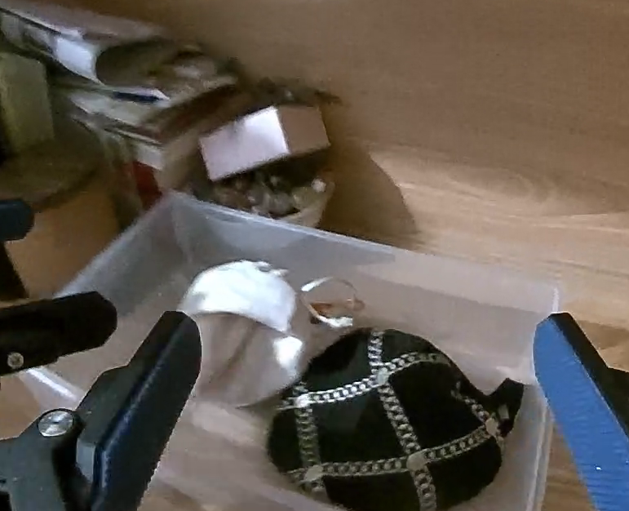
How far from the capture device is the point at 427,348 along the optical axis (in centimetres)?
24.8

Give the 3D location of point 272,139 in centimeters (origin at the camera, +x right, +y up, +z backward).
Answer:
(-2.9, 7.7, -33.0)

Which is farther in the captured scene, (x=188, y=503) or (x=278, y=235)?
(x=278, y=235)

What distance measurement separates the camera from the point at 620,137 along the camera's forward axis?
0.286 metres

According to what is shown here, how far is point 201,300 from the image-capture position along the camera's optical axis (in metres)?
0.247

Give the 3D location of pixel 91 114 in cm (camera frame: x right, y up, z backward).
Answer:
(-15.7, 9.3, -31.8)

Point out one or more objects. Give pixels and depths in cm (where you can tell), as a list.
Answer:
- clear plastic bin (530, 501)
- white cloth mask (249, 338): 25.4 cm

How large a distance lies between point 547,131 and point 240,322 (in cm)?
23.5

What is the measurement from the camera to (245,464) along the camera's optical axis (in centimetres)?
25.6

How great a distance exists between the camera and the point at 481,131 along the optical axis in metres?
0.332

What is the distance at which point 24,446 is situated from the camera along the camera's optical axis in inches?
2.85

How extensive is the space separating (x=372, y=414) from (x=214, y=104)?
246mm

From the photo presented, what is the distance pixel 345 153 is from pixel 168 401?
319 mm

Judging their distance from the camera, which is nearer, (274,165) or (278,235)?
(278,235)

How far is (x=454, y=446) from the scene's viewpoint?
0.220 metres

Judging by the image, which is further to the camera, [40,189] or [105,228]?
[105,228]

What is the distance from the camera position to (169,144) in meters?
0.340

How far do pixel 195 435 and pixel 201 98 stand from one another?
0.741 feet
